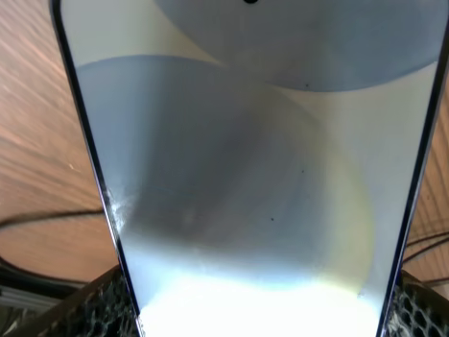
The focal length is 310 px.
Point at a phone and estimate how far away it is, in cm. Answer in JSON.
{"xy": [257, 102], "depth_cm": 6.2}
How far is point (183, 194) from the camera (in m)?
0.071
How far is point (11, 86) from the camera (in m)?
0.154
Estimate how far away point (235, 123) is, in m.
0.064
